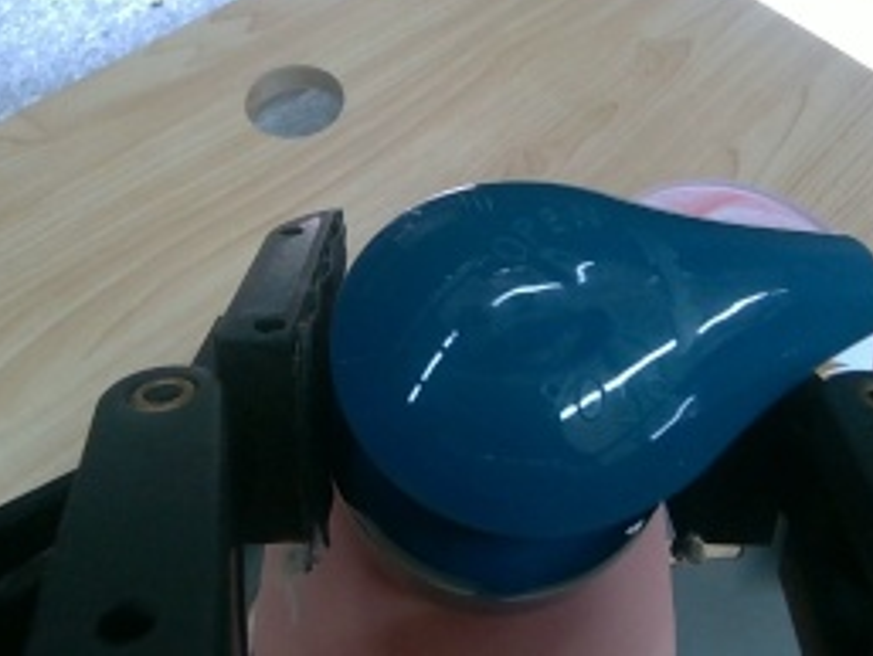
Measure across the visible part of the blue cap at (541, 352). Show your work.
Actual span ≈ 4.8 cm
Edges: (358, 509), (697, 221)
Apparent span = sqrt((697 - 358)^2 + (509 - 221)^2) = 445 px
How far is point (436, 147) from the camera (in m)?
0.358
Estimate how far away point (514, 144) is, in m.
0.360
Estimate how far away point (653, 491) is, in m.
0.070
